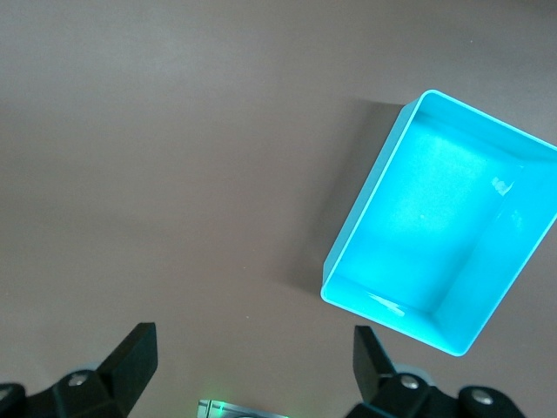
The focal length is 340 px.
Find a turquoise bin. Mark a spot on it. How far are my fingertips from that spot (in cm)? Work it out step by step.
Where the fingertips would meet: pixel (258, 333), depth: about 16.4 cm
Turquoise bin: pixel (453, 211), depth: about 55.5 cm
Forward = object depth - fingertip depth = 55.5 - 16.4 = 39.1 cm
Right of the fingertips: about 29.8 cm
Down from the fingertips: about -5.8 cm
Total distance = sqrt(forward^2 + right^2 + down^2) = sqrt(39.1^2 + 29.8^2 + (-5.8)^2) = 49.5 cm
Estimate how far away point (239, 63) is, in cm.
51.8
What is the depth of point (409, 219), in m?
0.561
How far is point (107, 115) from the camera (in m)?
0.544
